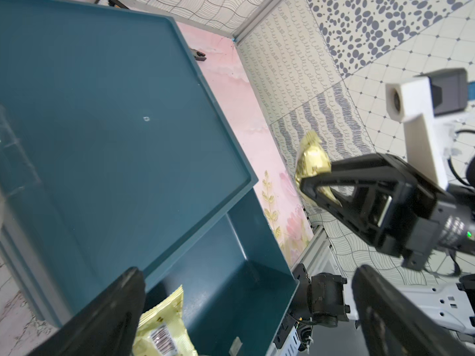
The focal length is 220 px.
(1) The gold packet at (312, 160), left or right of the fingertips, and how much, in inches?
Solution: That's 2.2 inches to the right.
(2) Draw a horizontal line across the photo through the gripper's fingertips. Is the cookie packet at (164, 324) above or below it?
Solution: The cookie packet at (164, 324) appears below the gripper's fingertips in the photo.
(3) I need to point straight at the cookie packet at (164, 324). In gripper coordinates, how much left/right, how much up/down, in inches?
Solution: The sideways and vertical offset from the gripper's axis to the cookie packet at (164, 324) is 2.8 inches to the left and 4.6 inches down.
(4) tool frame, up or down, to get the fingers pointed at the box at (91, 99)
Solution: In the gripper's own frame, pointing straight at the box at (91, 99) requires the gripper to move up.
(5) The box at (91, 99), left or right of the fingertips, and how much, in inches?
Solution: That's 4.5 inches to the left.
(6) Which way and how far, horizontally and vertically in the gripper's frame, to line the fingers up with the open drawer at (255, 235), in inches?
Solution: The sideways and vertical offset from the gripper's axis to the open drawer at (255, 235) is 0.3 inches to the right and 5.0 inches down.
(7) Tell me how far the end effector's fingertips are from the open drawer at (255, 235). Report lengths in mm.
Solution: The fingertips are 193 millimeters from the open drawer at (255, 235).
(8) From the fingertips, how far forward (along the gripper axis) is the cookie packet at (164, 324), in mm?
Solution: About 44 millimeters, forward only.
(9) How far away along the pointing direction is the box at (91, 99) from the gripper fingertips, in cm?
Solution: Around 9.6 centimeters forward.
